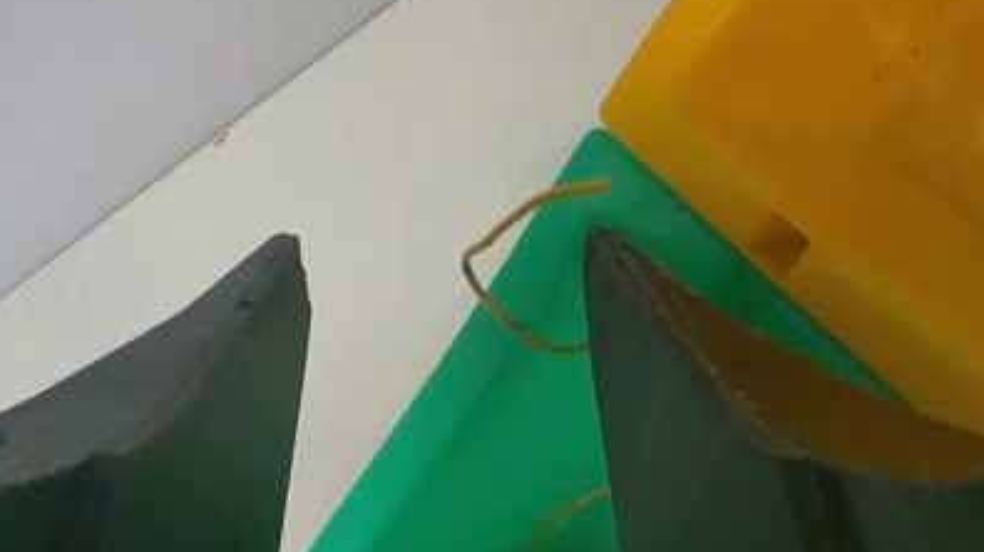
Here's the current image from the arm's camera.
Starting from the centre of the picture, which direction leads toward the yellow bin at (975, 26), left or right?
right
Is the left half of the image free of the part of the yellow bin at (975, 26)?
yes
